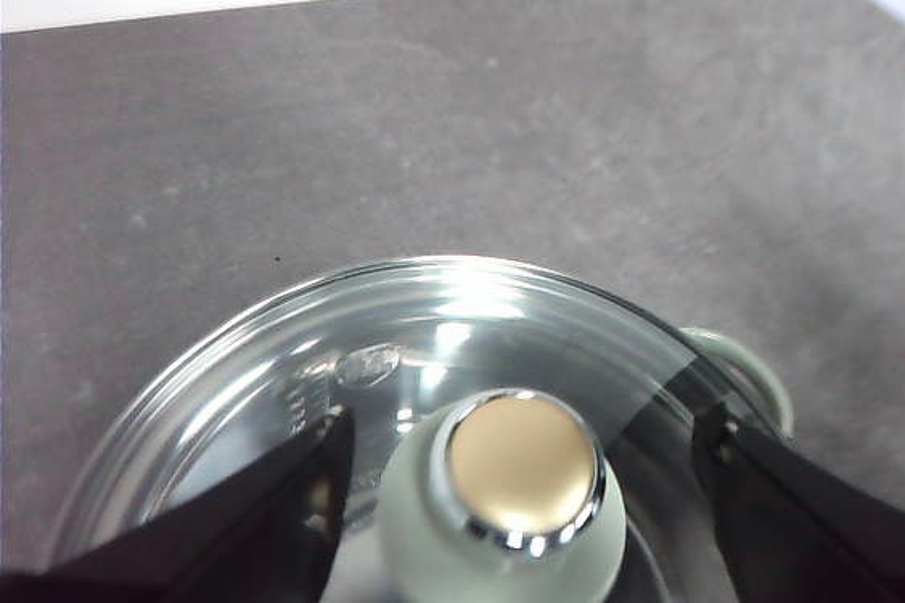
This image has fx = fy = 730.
To aim straight at the lid at pixel (526, 526), how far up or down in the gripper's frame should the gripper travel in inches?
1.8in down
Please estimate how far the lid at pixel (526, 526) lies ahead of the gripper tips along its pointing axis. Report lengths in inches.
1.2in
